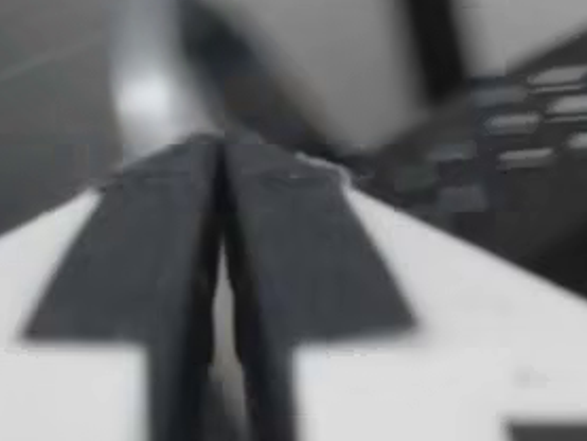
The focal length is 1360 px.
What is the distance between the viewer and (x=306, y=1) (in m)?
0.46

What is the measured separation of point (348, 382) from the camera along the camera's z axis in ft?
0.22

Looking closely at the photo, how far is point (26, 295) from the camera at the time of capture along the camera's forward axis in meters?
0.08

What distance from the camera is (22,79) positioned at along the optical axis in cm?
40.1

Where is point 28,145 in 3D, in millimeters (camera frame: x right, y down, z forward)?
(-80, -23, 407)

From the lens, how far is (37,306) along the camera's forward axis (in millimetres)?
76

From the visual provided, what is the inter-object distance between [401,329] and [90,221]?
0.03 metres

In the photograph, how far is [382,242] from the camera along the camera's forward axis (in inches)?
3.44

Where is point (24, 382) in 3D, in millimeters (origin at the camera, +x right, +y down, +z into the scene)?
(-13, 8, 66)

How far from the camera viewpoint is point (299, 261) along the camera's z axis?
84mm

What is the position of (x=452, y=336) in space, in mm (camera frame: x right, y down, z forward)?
(8, 6, 71)

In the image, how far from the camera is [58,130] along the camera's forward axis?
16.23 inches

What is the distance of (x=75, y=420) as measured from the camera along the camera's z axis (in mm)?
63

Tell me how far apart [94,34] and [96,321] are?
1.140 ft

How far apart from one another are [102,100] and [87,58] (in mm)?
15
